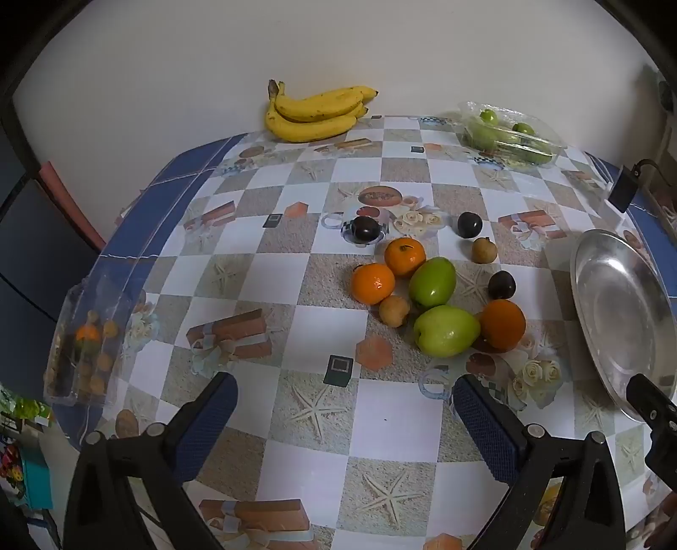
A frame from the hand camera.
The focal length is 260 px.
Prompt: A hand reaching in from which edge of the photo is less likely to knock the dull dark fruit @ <502, 287>, left or right?
A: left
B: right
Response: A

Prompt: Would cropping away the left half of this picture keep the dull dark fruit @ <502, 287> in view?
A: yes
B: no
Response: A

Prompt: If the small brown fruit @ <485, 251> tows the yellow fruit @ <318, 108> behind it, which way is the pair heading in the image, right or left?
A: left
B: right
Response: B

Prompt: Pulled directly away from the camera, would the dull dark fruit @ <502, 287> lead the way ahead of the yellow fruit @ <318, 108>?
A: no
B: yes
Response: A

Prompt: Suppose one were moved onto the camera's line of sight to the other, both keeping their distances. Which of the yellow fruit @ <318, 108> or the orange @ <372, 283> would be blocked?
A: the yellow fruit
B: the orange
Response: A

